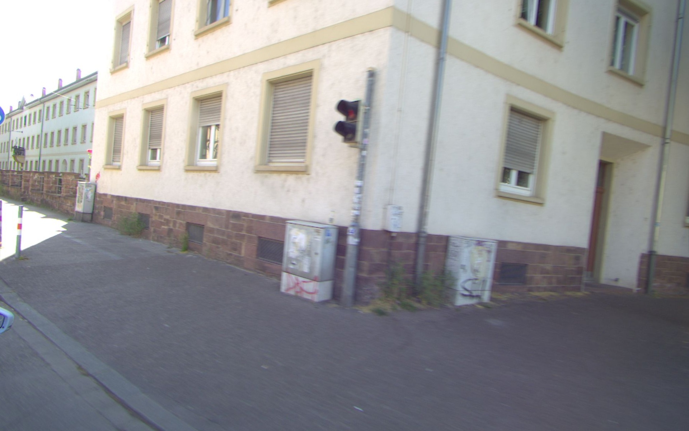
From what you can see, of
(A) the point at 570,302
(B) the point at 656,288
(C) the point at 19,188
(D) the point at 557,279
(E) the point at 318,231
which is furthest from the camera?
(C) the point at 19,188

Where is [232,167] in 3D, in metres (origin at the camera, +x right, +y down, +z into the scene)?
(-2.31, -1.12, 7.22)

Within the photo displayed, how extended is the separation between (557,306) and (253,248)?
5688 millimetres

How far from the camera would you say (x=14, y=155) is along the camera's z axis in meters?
52.0

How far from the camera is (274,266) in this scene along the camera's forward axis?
20.5 feet

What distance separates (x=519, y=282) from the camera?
6981 mm

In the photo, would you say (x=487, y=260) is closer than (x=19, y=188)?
Yes

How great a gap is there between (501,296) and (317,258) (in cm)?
363

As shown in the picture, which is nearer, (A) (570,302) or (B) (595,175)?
(A) (570,302)

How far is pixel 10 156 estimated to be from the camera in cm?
5375

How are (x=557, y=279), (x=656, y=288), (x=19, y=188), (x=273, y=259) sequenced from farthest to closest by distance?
1. (x=19, y=188)
2. (x=656, y=288)
3. (x=557, y=279)
4. (x=273, y=259)

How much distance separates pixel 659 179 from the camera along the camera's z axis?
28.8ft

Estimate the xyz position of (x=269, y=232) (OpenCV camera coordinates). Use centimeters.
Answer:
(-137, 12, 637)

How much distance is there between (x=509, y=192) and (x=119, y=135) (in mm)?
11648

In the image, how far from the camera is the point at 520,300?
6534 millimetres

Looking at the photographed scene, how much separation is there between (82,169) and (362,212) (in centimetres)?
3718

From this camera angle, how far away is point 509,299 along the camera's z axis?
6.50m

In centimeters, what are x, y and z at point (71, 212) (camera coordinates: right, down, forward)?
(-1059, -48, 1367)

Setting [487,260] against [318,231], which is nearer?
[318,231]

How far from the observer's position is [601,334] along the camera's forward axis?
204 inches

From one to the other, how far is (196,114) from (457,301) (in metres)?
7.00

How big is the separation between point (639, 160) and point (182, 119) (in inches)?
445

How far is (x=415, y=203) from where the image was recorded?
548cm
